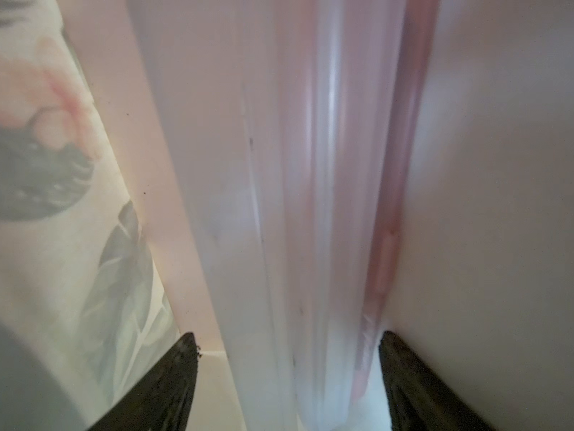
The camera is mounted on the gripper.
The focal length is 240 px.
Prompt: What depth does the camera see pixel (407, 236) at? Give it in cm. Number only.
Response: 8.9

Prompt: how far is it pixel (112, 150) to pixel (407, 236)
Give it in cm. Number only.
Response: 15.5

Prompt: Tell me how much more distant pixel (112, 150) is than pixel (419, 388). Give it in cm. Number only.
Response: 6.3

